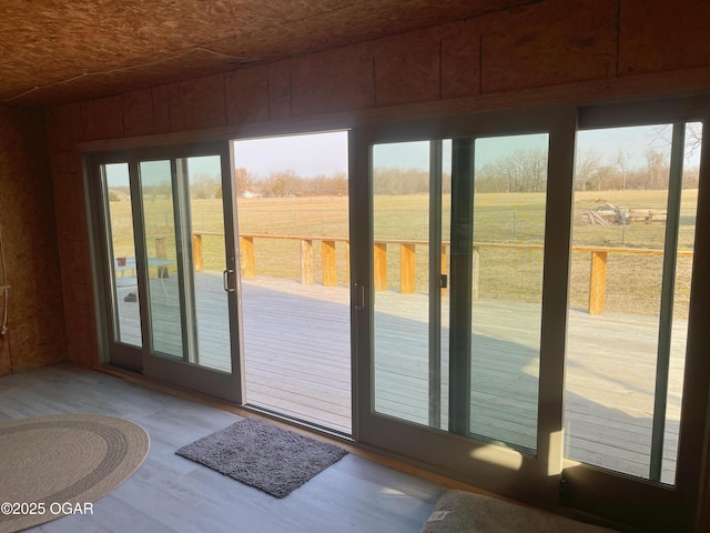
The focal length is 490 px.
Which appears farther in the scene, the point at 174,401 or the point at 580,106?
the point at 174,401

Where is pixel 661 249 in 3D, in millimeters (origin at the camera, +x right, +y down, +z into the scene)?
(1382, -77, 2227)

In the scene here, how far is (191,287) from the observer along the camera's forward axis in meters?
4.00

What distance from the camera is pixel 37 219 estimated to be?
4676mm

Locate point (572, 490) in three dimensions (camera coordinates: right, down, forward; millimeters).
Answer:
(1094, 1122, 2480)

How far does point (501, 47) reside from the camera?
2.32m

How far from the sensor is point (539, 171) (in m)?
2.36

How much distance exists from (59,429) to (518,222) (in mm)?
3305

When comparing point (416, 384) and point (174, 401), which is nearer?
point (416, 384)

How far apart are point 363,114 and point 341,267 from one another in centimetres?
561

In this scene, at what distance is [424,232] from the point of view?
2754 millimetres

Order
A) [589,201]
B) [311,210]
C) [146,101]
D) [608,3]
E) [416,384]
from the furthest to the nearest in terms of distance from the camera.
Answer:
[311,210], [146,101], [416,384], [589,201], [608,3]

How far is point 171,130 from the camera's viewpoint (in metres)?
3.75

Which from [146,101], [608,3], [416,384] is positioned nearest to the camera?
[608,3]

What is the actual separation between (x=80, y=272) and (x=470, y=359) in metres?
3.83

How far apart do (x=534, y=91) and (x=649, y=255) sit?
36.3 inches

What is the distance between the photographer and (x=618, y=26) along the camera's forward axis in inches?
80.8

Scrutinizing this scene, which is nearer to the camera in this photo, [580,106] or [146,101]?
[580,106]

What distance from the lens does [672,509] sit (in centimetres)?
226

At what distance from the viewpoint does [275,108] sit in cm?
318

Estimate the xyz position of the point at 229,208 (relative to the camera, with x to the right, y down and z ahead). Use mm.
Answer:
(-906, -419, 3555)

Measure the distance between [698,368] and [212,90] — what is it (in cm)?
328

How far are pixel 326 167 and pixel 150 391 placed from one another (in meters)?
6.97
